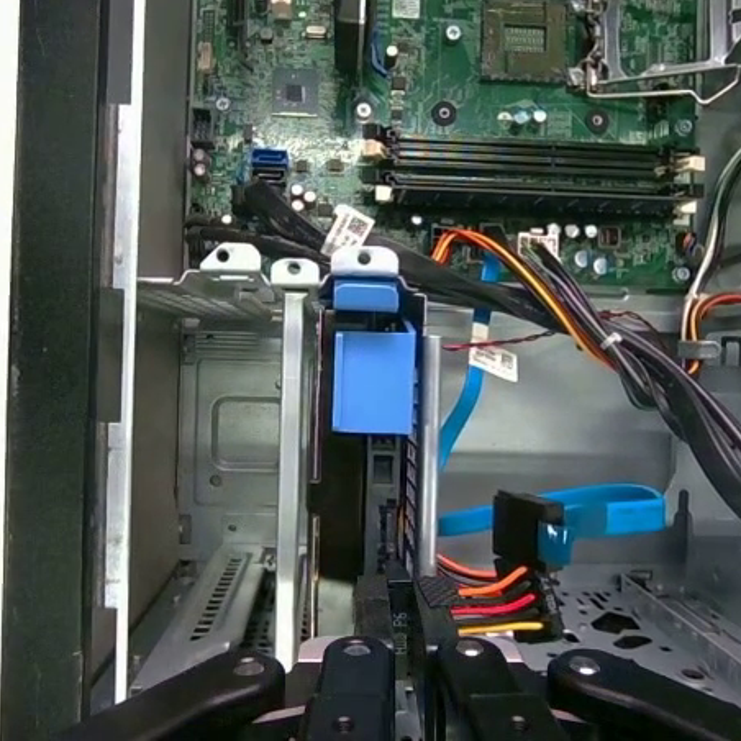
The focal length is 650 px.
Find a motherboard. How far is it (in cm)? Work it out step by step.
Pixel: (405, 89)
Endpoints: (190, 122), (694, 122)
Size in the image = 694 − 190 = 504 px
Actual size ≈ 24.3 cm
Distance from the camera = focal length × actual size / size in the image = 650 × 24.3 / 504 = 31.3 cm
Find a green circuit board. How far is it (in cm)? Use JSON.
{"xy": [456, 12], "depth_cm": 31.4}
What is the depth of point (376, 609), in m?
0.14
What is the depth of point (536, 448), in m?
0.33
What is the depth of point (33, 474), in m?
0.15
